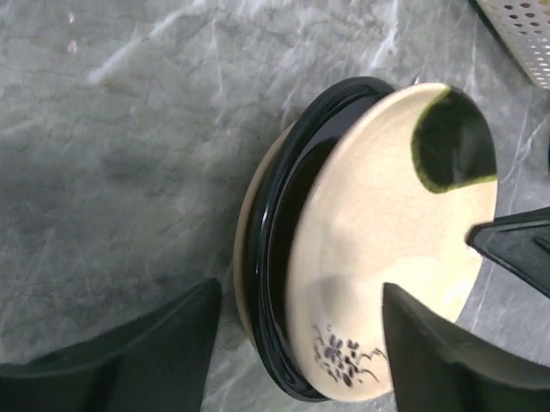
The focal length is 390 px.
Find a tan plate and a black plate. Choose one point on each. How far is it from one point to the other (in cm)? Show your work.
Tan plate: pixel (374, 228), depth ≈ 18.1 cm
Black plate: pixel (312, 137), depth ≈ 15.7 cm
Offset in the image plane ≈ 4.5 cm
Depth offset = 18.1 - 15.7 = 2.4 cm
Straight-line distance = √(offset in the image plane² + depth offset²) = √(4.5² + 2.4²) = 5.1 cm
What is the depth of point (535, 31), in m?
0.296
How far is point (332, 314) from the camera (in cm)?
17.8
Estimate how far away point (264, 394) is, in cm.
20.4
